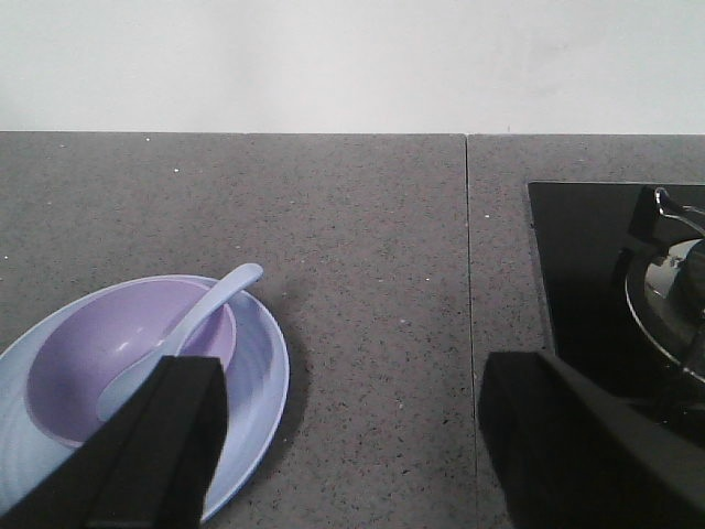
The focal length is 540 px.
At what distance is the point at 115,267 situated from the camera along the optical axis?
1.691 ft

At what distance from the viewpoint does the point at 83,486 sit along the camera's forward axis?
72 mm

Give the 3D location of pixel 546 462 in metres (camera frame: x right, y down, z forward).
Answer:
(0.029, 0.032, 0.082)

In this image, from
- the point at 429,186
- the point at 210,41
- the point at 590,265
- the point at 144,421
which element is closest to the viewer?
the point at 144,421

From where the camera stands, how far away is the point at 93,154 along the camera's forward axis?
2.219ft

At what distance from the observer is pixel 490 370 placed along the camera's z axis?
105 millimetres

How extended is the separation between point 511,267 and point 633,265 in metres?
0.096

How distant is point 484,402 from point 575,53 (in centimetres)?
56.0

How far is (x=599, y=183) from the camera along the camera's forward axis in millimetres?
558

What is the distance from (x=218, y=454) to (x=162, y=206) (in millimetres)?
516

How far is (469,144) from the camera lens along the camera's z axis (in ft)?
2.076

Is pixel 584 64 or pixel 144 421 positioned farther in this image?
pixel 584 64

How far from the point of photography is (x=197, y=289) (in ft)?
1.344

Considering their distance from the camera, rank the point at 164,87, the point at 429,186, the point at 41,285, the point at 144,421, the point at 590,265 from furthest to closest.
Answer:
the point at 164,87 → the point at 429,186 → the point at 41,285 → the point at 590,265 → the point at 144,421

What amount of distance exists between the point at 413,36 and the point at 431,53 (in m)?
0.026

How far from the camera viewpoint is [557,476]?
7.9 cm

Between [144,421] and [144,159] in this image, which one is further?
[144,159]

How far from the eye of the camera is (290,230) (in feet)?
1.761

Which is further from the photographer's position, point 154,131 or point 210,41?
point 154,131

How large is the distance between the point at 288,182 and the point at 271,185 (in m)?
0.018

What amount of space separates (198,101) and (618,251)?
0.497 metres

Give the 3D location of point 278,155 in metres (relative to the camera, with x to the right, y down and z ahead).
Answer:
(-0.087, -0.107, 0.644)

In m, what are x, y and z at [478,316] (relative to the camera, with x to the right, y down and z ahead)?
(0.101, 0.057, 0.437)
